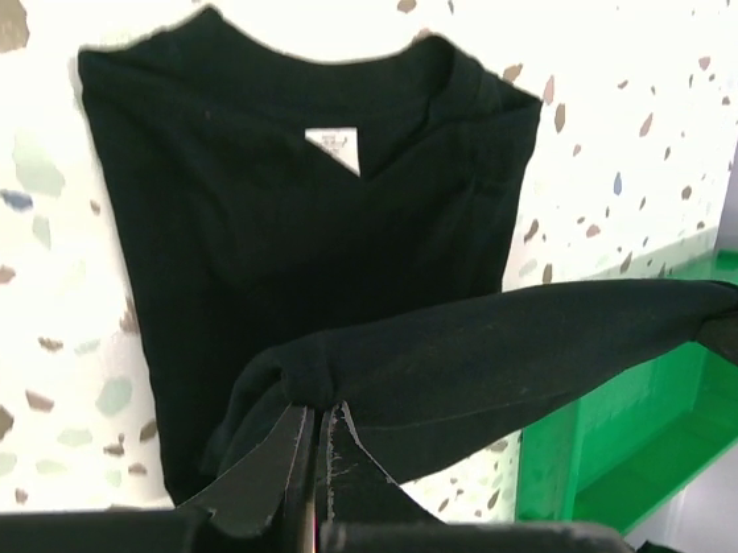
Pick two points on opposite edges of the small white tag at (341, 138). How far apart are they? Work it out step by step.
Physical span ≈ 1.9 cm
Opposite edges: (330, 155), (351, 126)
Apparent span = √((351 - 330)² + (155 - 126)²) = 36 px
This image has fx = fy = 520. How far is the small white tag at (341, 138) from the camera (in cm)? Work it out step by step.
Distance from the camera = focal length × physical span / apparent span = 520 × 1.9 / 36 = 27.4 cm
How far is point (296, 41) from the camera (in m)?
0.245
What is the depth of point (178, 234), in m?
0.240
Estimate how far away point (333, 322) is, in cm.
30.2
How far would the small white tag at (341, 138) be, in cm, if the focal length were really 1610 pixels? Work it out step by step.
Distance from the camera = focal length × physical span / apparent span = 1610 × 1.9 / 36 = 85.0 cm
